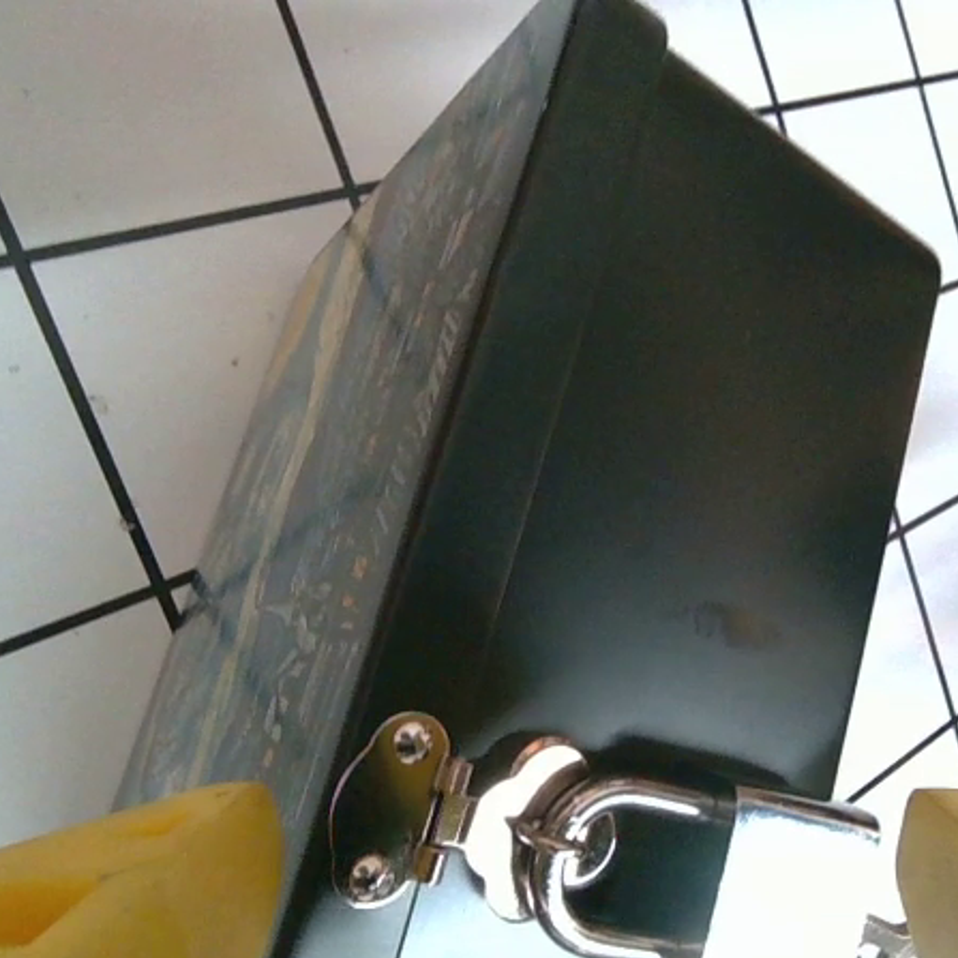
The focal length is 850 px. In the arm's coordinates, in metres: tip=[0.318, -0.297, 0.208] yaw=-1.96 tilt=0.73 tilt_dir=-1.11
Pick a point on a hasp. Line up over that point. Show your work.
Hasp: at (393, 804)
Where the gripper would land: (523, 795)
Gap right in the picture ≈ -0.017 m
Gap up in the picture ≈ 0.001 m
Picture right, in the arm's axes = (cos(yaw), sin(yaw)) = (cos(-1.96), sin(-1.96)) = (-0.379, -0.925)
Picture up, in the arm's axes = (-sin(yaw), cos(yaw)) = (0.925, -0.379)
Move = gap right * picture right + gap up * picture up = -0.017 * (-0.379, -0.925) + 0.001 * (0.925, -0.379) = (0.007, 0.015) m
Goal = tip + move = (0.318, -0.297) + (0.007, 0.015) = (0.325, -0.282) m
Distance to move = sqrt(0.007^2 + 0.015^2) = 0.017 m
Already lined up (within 0.02 m)? 0.017 < 0.02, so yes
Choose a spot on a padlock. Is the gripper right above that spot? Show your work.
Padlock: at (764, 903)
Where the gripper would land: (523, 795)
Gap right in the picture ≈ 0.032 m
Gap up in the picture ≈ -0.017 m
Picture right, in the arm's axes = (cos(yaw), sin(yaw)) = (cos(-1.96), sin(-1.96)) = (-0.379, -0.925)
Picture up, in the arm's axes = (-sin(yaw), cos(yaw)) = (0.925, -0.379)
Move = gap right * picture right + gap up * picture up = 0.032 * (-0.379, -0.925) + (-0.017) * (0.925, -0.379) = (-0.028, -0.023) m
Goal = tip + move = (0.318, -0.297) + (-0.028, -0.023) = (0.290, -0.320) m
Distance to move = sqrt((-0.028)^2 + (-0.023)^2) = 0.036 m
Lined up (within 0.02 m)? 0.036 >= 0.02, so no
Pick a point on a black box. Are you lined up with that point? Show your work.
Black box: at (710, 429)
Where the gripper would land: (523, 795)
Gap right in the picture ≈ 0.032 m
Gap up in the picture ≈ 0.050 m
Picture right, in the arm's axes = (cos(yaw), sin(yaw)) = (cos(-1.96), sin(-1.96)) = (-0.379, -0.925)
Picture up, in the arm's axes = (-sin(yaw), cos(yaw)) = (0.925, -0.379)
Move = gap right * picture right + gap up * picture up = 0.032 * (-0.379, -0.925) + 0.050 * (0.925, -0.379) = (0.034, -0.049) m
Goal = tip + move = (0.318, -0.297) + (0.034, -0.049) = (0.352, -0.346) m
Distance to move = sqrt(0.034^2 + (-0.049)^2) = 0.060 m
Lined up (within 0.02 m)? 0.060 >= 0.02, so no
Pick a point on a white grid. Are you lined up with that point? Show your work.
White grid: at (69, 258)
Where the gripper would land: (523, 795)
Gap right in the picture ≈ -0.057 m
Gap up in the picture ≈ 0.118 m
Picture right, in the arm's axes = (cos(yaw), sin(yaw)) = (cos(-1.96), sin(-1.96)) = (-0.379, -0.925)
Picture up, in the arm's axes = (-sin(yaw), cos(yaw)) = (0.925, -0.379)
Move = gap right * picture right + gap up * picture up = -0.057 * (-0.379, -0.925) + 0.118 * (0.925, -0.379) = (0.131, 0.008) m
Goal = tip + move = (0.318, -0.297) + (0.131, 0.008) = (0.449, -0.289) m
Distance to move = sqrt(0.131^2 + 0.008^2) = 0.131 m
Lined up (within 0.02 m)? 0.131 >= 0.02, so no
